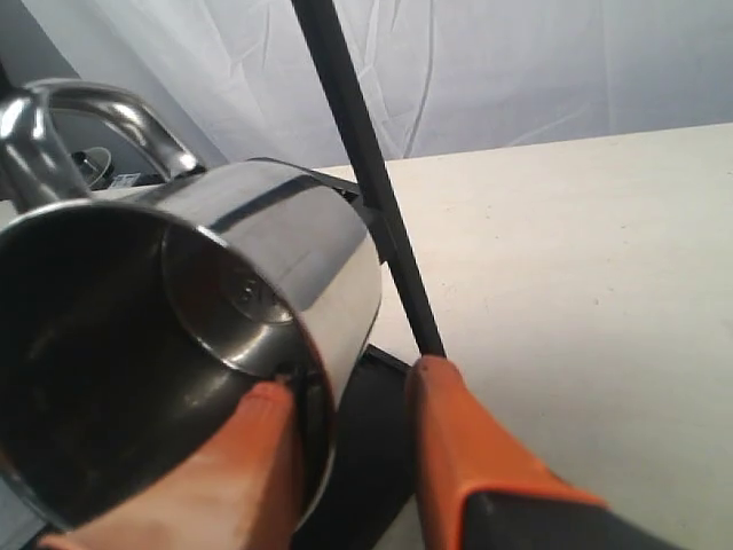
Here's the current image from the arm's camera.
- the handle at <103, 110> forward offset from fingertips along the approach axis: 4.6 cm
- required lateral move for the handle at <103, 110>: Left
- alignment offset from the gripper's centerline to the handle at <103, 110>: Left: 6.5 cm, up: 5.5 cm
